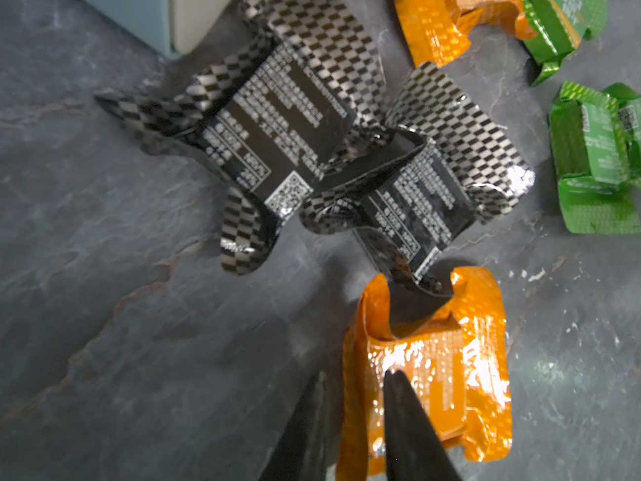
To bring the green packet at [604, 133] to the orange cookie packet at [450, 357], should the robot move it toward the left or the right side of the image?
Left.

Relative to where the green packet at [604, 133] is in the frame, is the orange cookie packet at [450, 357] up or down?
Down.

To get to the orange cookie packet at [450, 357], which way along the depth axis does the green packet at [604, 133] move, closer to the camera or farther from it?
Closer.

